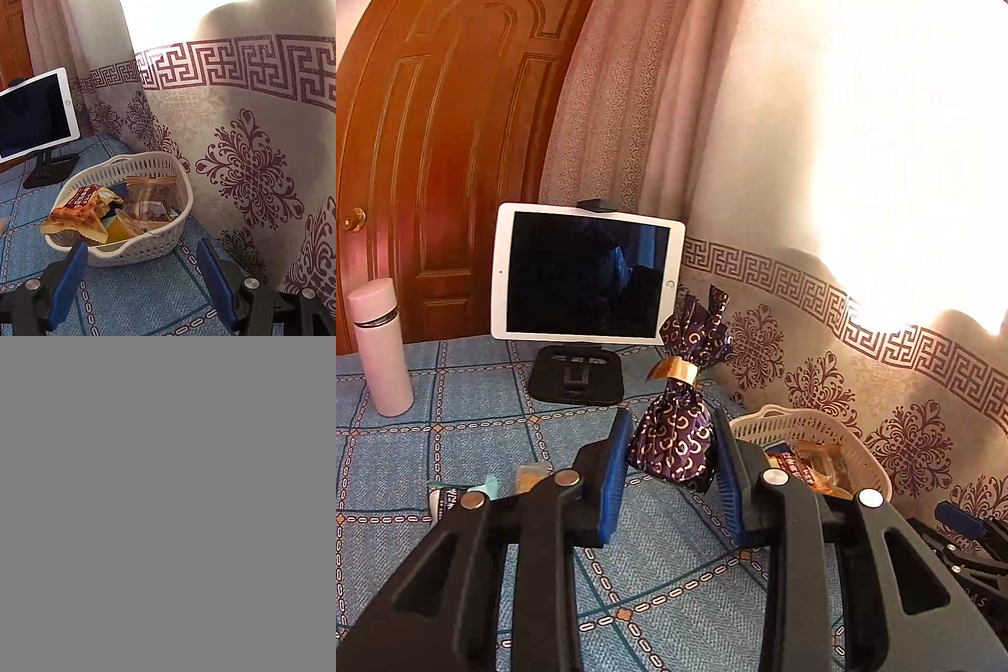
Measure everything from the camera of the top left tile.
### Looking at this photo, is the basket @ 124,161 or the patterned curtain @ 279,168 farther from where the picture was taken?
the basket

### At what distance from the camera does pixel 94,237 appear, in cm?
17.5 centimetres

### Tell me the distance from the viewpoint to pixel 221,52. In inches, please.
6.9 inches

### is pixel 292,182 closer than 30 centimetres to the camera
yes

